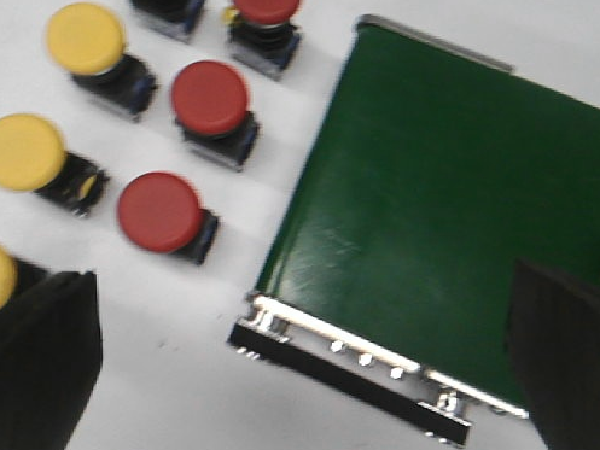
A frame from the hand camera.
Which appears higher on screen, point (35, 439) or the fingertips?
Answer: the fingertips
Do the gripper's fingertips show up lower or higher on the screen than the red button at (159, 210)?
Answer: lower
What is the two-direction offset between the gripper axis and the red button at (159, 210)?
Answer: left: 6.2 cm, down: 3.8 cm
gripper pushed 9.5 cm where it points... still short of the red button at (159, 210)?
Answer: yep
